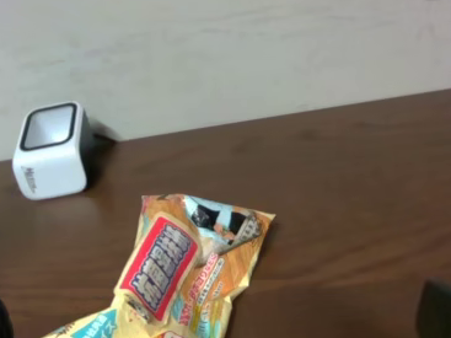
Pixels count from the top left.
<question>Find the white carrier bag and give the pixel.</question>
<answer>No white carrier bag in this image</answer>
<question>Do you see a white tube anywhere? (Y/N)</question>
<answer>N</answer>
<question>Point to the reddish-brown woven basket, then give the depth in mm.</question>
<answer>Not in this picture</answer>
